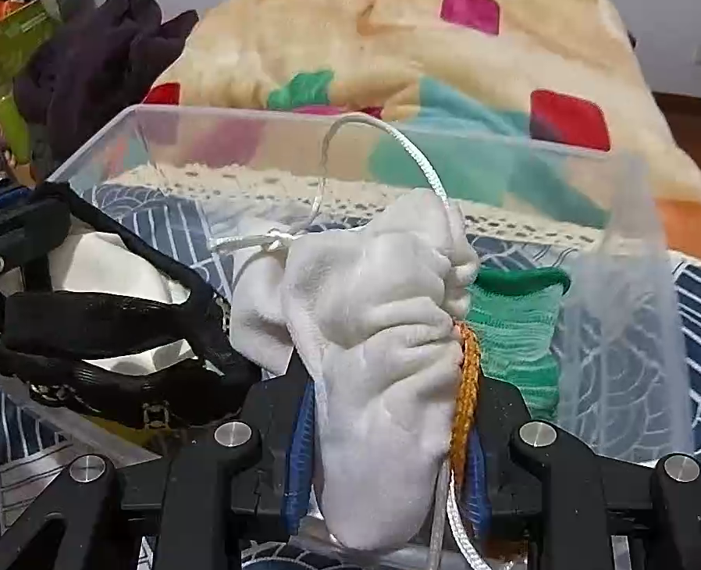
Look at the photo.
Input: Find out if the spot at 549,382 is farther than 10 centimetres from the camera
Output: Yes
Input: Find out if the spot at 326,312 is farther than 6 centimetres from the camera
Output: Yes
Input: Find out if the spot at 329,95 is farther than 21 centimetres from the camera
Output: Yes
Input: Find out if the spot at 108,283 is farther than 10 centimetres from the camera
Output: Yes
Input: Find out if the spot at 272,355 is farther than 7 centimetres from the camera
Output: Yes
